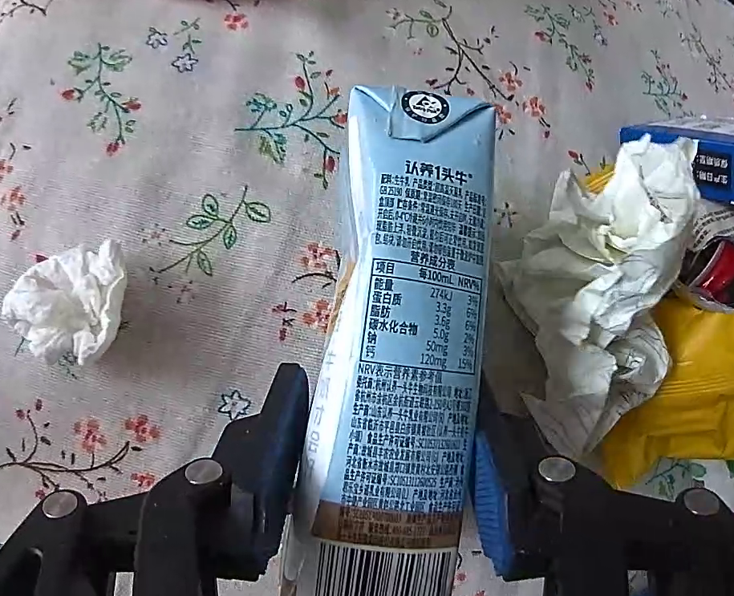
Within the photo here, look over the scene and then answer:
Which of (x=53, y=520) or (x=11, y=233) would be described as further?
(x=11, y=233)

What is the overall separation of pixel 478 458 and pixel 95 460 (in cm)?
10.7

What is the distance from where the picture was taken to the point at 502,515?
0.236 ft

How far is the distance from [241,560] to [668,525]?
0.068m

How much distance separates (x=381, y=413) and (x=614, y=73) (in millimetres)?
207

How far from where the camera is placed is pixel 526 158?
17.5 cm

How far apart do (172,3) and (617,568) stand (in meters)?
0.215

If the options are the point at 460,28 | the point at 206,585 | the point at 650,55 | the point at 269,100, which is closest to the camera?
the point at 206,585

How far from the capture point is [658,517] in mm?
65

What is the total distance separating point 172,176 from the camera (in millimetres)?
145

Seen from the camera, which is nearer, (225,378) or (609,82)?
(225,378)

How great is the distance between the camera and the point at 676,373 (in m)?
0.137

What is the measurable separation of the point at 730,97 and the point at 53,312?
14.10 inches

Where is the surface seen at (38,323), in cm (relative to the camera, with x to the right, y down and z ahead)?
(-8.7, 0.9, 11.0)

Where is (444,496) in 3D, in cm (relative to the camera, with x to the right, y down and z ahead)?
(1.5, 3.9, 9.0)

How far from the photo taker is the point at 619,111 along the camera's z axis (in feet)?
0.642

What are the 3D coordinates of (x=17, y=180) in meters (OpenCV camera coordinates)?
(-0.119, -0.036, 0.132)

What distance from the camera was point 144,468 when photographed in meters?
0.126

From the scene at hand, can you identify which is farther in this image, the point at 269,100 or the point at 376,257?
the point at 269,100

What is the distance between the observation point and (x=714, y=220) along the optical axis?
0.145 m

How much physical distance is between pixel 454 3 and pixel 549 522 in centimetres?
20.2

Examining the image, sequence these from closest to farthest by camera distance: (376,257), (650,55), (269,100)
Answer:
(376,257) < (269,100) < (650,55)

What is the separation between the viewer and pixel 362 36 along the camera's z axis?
170mm
